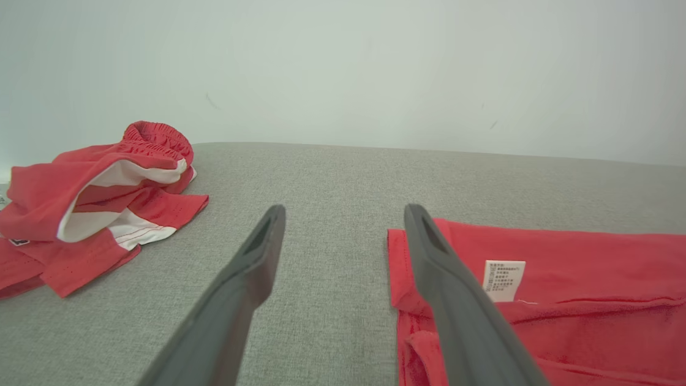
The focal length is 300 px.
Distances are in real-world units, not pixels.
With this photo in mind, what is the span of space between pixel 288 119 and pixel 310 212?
366 mm

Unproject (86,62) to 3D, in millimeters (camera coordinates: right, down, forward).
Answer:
(-508, -260, 565)

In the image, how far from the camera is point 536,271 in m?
0.214

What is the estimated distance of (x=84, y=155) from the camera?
0.250m

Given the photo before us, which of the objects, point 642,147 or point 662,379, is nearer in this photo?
point 662,379

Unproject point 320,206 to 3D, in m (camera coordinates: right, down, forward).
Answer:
(-0.023, 0.013, 0.296)

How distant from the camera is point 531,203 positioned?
308mm

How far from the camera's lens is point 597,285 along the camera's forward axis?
0.669ft

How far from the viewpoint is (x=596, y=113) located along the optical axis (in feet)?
1.874

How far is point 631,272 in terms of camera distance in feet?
0.691

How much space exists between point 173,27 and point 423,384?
659 millimetres

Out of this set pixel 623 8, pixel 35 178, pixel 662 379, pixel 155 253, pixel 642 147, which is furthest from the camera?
pixel 642 147

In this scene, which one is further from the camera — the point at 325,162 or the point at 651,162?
the point at 651,162

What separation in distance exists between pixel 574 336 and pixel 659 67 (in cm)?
65.0

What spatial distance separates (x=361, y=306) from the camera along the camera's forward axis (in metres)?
0.202

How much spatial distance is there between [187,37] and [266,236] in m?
0.602

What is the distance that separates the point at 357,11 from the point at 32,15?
24.18 inches

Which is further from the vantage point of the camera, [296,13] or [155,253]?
[296,13]

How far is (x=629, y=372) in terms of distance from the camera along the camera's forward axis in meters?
0.158

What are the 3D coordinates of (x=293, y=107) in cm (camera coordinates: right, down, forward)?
(-9.9, -17.0, 59.3)

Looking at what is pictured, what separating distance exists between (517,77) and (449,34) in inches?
6.08

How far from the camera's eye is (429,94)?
1.871 ft

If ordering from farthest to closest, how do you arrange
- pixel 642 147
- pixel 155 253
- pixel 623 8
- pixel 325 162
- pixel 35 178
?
pixel 642 147 → pixel 623 8 → pixel 325 162 → pixel 155 253 → pixel 35 178
